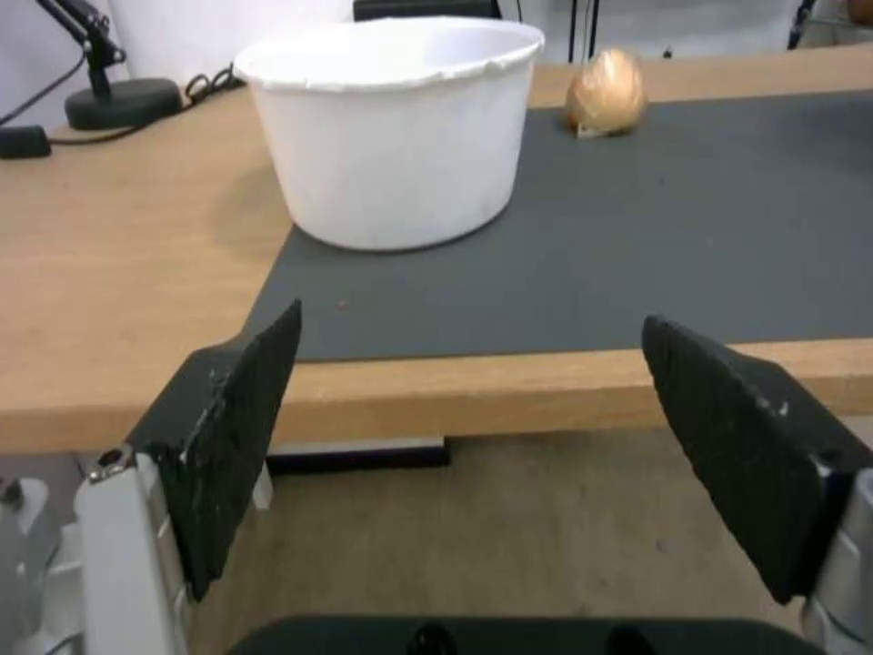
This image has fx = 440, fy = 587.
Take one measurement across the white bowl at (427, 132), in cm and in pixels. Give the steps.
Actual size: about 18.3 cm
Edges: (266, 138), (522, 130)
Size in the image = sqrt((522 - 266)^2 + (138 - 130)^2) = 256 px
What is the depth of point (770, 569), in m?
0.083
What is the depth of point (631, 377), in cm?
23.9
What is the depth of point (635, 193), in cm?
37.9
